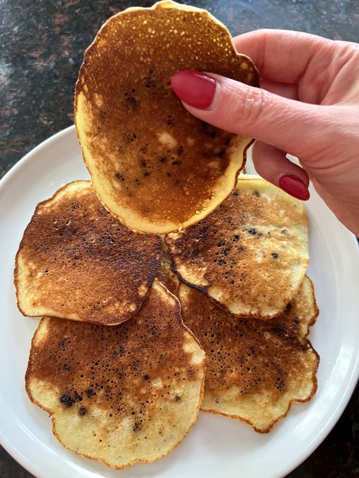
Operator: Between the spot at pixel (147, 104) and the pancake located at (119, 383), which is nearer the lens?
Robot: spot at pixel (147, 104)
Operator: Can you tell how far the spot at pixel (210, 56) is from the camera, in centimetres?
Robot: 21.6
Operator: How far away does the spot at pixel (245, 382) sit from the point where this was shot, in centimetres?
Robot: 27.6
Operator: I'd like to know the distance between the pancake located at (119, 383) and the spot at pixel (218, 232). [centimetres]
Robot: 9.8
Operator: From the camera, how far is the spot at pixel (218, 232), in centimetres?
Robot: 29.3
